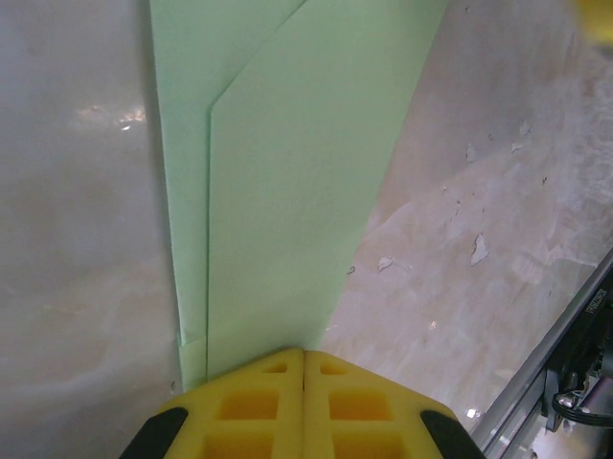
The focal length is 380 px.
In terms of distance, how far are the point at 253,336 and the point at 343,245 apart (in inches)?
1.28

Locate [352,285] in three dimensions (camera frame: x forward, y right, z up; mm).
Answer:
(104, 15, -15)

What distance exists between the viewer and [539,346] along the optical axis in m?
0.246

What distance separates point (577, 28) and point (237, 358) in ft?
0.697

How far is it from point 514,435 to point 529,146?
0.194 meters

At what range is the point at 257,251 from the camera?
0.261 ft

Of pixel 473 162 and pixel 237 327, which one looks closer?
pixel 237 327

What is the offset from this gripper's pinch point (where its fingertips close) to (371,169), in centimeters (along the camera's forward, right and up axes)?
(0.5, 1.8, 5.1)

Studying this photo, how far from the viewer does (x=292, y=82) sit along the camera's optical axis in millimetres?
76

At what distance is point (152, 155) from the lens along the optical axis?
6.3 cm

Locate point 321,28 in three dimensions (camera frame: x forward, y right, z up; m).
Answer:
(0.077, 0.004, 0.042)

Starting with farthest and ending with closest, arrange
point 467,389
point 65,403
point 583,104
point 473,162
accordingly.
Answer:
point 583,104 > point 467,389 > point 473,162 > point 65,403

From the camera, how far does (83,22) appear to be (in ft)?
0.174

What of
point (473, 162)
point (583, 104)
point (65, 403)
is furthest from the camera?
point (583, 104)

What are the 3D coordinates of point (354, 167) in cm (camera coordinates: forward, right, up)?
(9.4, 1.4, 1.6)

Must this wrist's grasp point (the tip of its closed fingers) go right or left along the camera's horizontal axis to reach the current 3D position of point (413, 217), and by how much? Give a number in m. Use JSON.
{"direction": "right", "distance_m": 0.034}

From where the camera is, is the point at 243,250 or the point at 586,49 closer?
the point at 243,250

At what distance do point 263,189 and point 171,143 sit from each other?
2.0 cm

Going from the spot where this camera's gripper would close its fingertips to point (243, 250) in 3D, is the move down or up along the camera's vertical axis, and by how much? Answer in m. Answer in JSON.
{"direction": "up", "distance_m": 0.031}

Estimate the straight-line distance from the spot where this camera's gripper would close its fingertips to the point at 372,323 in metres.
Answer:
0.030

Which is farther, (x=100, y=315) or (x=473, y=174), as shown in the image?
(x=473, y=174)

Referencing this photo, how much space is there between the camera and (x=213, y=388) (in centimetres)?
7.1

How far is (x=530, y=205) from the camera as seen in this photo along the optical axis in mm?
183

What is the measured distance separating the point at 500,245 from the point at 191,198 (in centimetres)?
14.9

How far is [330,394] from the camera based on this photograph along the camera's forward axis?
0.070 m

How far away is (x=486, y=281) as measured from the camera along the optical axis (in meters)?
0.165

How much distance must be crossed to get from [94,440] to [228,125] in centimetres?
6.1
